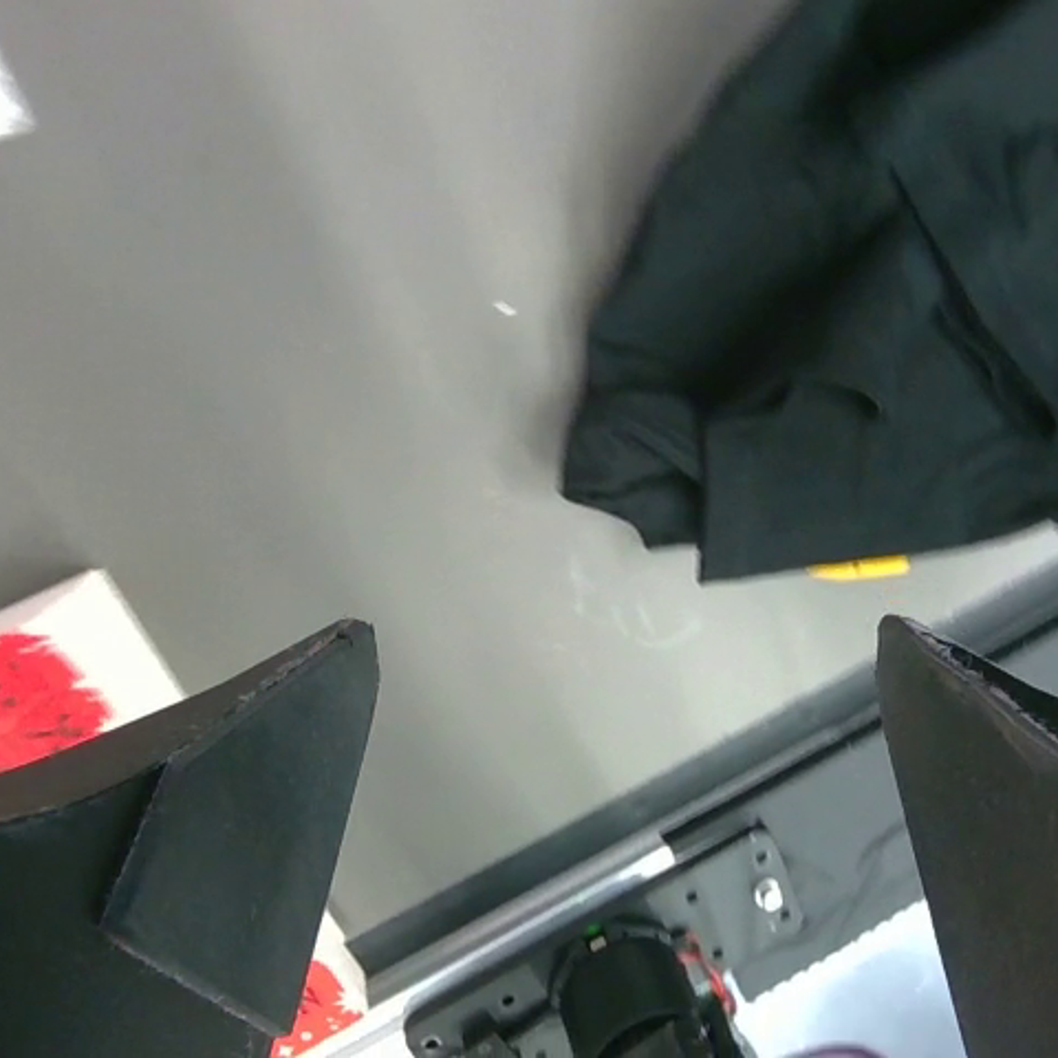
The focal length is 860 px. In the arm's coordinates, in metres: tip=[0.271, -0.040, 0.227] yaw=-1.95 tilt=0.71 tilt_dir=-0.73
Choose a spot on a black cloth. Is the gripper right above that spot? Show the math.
Black cloth: pixel (911, 254)
Where the gripper would land: (480, 473)
Error right in the picture ≈ 0.174 m
Error up in the picture ≈ 0.085 m
Picture right, in the arm's axes = (cos(yaw), sin(yaw)) = (cos(-1.95), sin(-1.95)) = (-0.370, -0.929)
Picture up, in the arm's axes = (-sin(yaw), cos(yaw)) = (0.929, -0.370)
Move = error right * picture right + error up * picture up = 0.174 * (-0.370, -0.929) + 0.085 * (0.929, -0.370) = (0.015, -0.193) m
New position = tip + move = (0.271, -0.040) + (0.015, -0.193) = (0.286, -0.233) m
Length of the move = sqrt(0.015^2 + (-0.193)^2) = 0.194 m
Lined up (within 0.02 m)? 0.194 >= 0.02, so no
